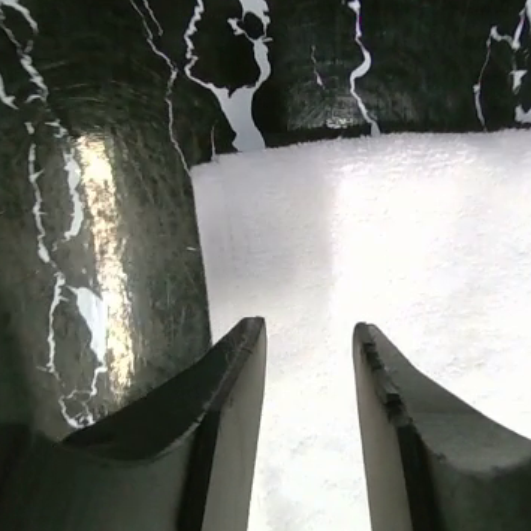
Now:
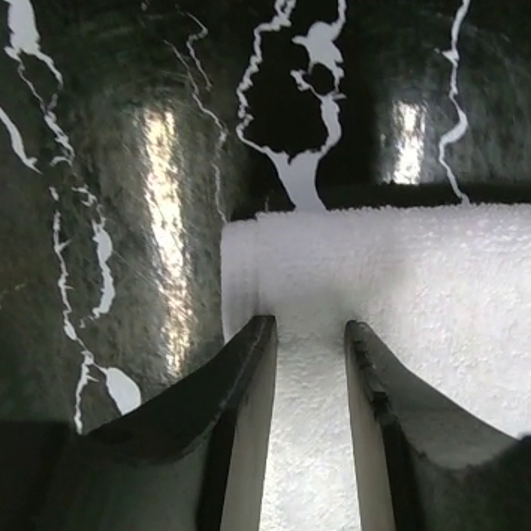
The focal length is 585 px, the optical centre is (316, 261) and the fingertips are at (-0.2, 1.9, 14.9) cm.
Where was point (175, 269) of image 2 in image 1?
[137, 193]
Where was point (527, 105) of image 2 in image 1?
[416, 45]
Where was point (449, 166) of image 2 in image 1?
[359, 97]
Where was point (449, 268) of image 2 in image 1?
[378, 192]
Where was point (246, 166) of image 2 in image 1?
[194, 100]
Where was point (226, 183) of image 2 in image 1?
[178, 115]
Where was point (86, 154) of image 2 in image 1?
[57, 92]
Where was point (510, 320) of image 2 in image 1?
[431, 236]
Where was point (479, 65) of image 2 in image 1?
[376, 13]
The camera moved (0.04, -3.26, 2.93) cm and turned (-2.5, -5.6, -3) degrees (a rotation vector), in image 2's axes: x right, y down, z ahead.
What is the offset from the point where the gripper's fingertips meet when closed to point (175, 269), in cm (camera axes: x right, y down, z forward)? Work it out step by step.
Match in image 1: (137, 193)
Lens distortion: small
With the camera's turn undone = (137, 193) rotated by (2.5, 5.6, 3) degrees = (201, 161)
Disparity in y = 161 - 269 = -108 px
Pixels from centre = 161 - 261 = -100 px
Depth = (focal length * move down - pixels from centre * move ahead) / disparity = (585 * (-3.26) - (-100) * 2.93) / (-108) = (-1907.1 - (-293)) / (-108) = -1614.1 / (-108) = 14.9 cm
Right of the camera = (x - centre x) * depth / focal length = (175 - 316) * 14.9 / 585 = -3.6 cm
Down from the camera = (y - centre y) * depth / focal length = (269 - 261) * 14.9 / 585 = 0.2 cm
From the fingertips = (right, down, depth) - fingertips = (-3.6, 0.2, 14.9) - (-0.2, 1.9, 14.9) = (-3.4, -1.7, 0.0) cm
Would the fingertips close on that exact spot? maybe
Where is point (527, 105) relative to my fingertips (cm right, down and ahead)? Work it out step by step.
Match in image 1: (416, 45)
Lens distortion: small
With the camera's turn undone = (416, 45) rotated by (2.5, 5.6, 3) degrees = (491, 17)
Disparity in y = 17 - 105 = -88 px
Pixels from centre = 17 - 261 = -244 px
Depth = (focal length * move down - pixels from centre * move ahead) / disparity = (585 * (-3.26) - (-244) * 2.93) / (-88) = (-1907.1 - (-714.92)) / (-88) = -1192.18 / (-88) = 13.5 cm
Right of the camera = (x - centre x) * depth / focal length = (527 - 316) * 13.5 / 585 = 4.9 cm
Down from the camera = (y - centre y) * depth / focal length = (105 - 261) * 13.5 / 585 = -3.6 cm
From the fingertips = (right, down, depth) - fingertips = (4.9, -3.6, 13.5) - (-0.2, 1.9, 14.9) = (5.1, -5.5, -1.4) cm
Would the fingertips close on that exact spot? no
